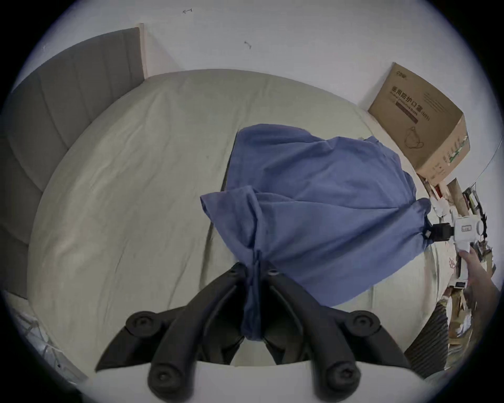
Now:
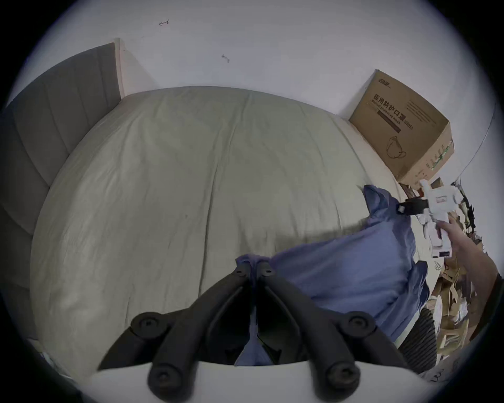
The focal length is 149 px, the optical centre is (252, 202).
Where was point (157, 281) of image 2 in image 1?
[163, 217]
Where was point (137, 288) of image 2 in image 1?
[140, 225]
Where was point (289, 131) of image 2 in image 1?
[309, 107]
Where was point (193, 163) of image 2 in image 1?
[216, 121]
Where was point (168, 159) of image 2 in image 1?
[192, 118]
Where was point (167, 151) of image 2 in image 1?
[191, 112]
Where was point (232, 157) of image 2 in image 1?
[254, 119]
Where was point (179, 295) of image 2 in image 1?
[185, 232]
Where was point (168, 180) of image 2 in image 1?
[190, 132]
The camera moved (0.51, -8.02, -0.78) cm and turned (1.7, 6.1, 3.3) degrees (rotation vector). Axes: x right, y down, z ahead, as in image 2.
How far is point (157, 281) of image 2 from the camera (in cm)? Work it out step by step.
Match in image 1: (163, 217)
Lens distortion: too large to triangulate
Estimated depth ~ 16.3 cm
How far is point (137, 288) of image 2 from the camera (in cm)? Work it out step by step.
Match in image 1: (140, 225)
Lens distortion: too large to triangulate
Estimated depth ~ 14.8 cm
